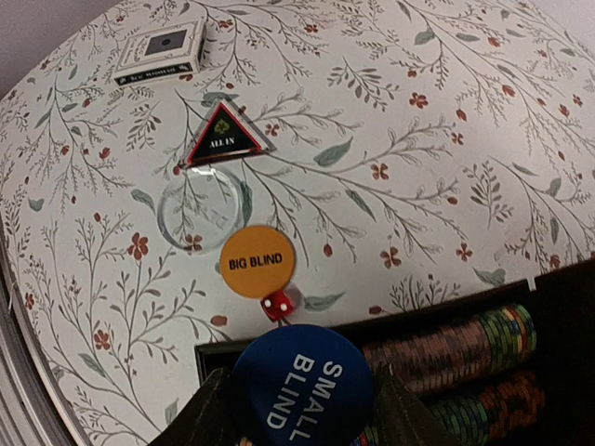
I want to know how far point (215,137) is from the camera. In cm, please. Digits only.
23

Point (401,220) or point (474,360): which one is farther away from the camera?
point (401,220)

Depth estimate for point (225,61), please. In cm, please. Digits only.
26

Is point (440,256) more than 12 centimeters from where the picture was taken? Return a boolean.
true

Checking: how far is point (117,403) from my camera right now? In cm, please. Digits only.
18

How far is point (108,417) from me, looking through this camera? In cm, please. Digits only.
17

